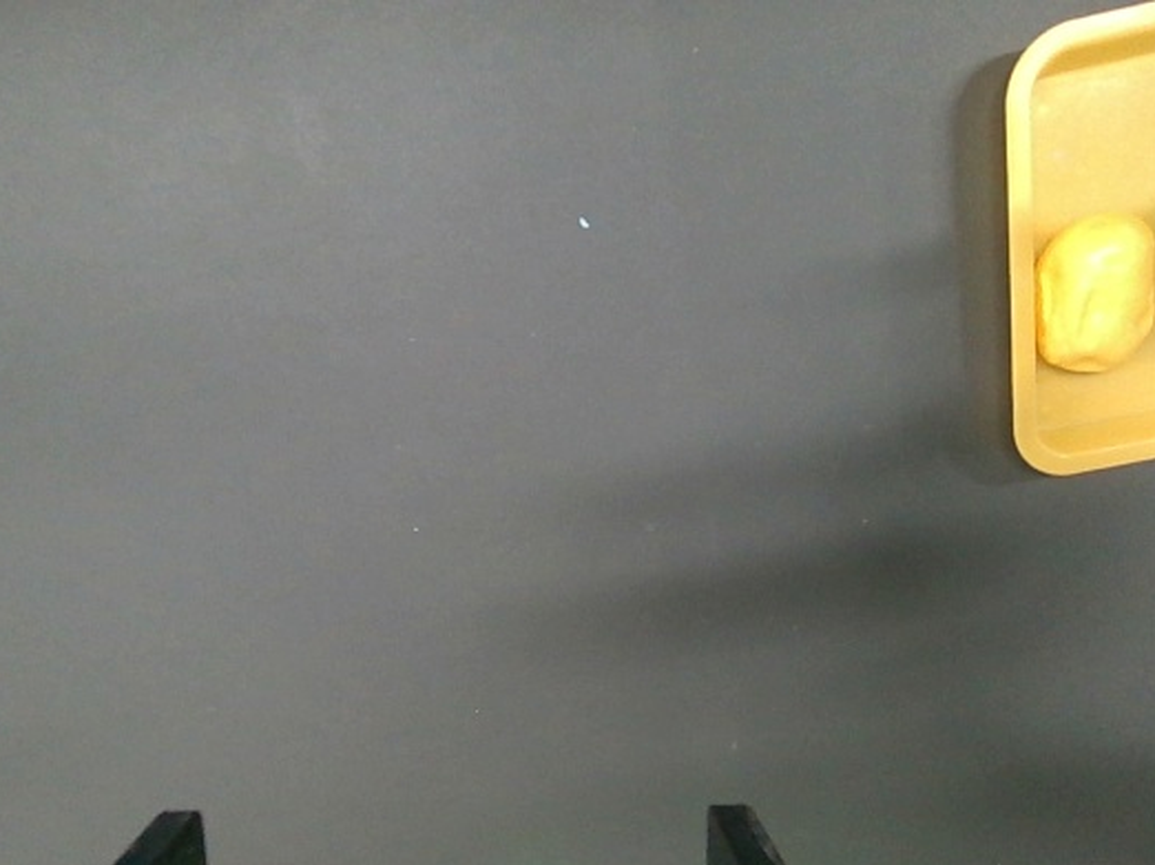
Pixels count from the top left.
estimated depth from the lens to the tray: 56 cm
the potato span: 9 cm
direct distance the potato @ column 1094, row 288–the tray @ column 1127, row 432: 12 cm
